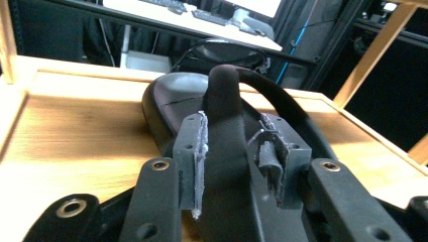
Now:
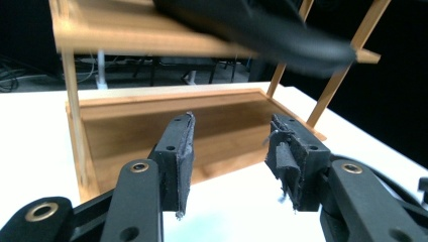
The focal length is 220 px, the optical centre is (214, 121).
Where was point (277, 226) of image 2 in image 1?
out of view
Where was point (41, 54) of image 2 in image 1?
hidden
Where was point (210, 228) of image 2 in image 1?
out of view
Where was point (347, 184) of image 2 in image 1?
on the gripper
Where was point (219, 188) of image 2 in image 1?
out of view
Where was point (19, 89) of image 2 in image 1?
hidden
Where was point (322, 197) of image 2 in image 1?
on the gripper
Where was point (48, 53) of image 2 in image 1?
hidden
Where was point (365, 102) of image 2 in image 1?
hidden
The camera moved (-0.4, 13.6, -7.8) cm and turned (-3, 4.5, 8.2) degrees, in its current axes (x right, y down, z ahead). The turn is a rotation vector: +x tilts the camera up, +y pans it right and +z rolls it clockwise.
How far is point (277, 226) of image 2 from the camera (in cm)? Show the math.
Same point in image 1: out of view, so can't triangulate
Depth ≈ 27.6 cm
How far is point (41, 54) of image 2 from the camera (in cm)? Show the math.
Same point in image 1: hidden, so can't triangulate
Depth ≈ 130.8 cm
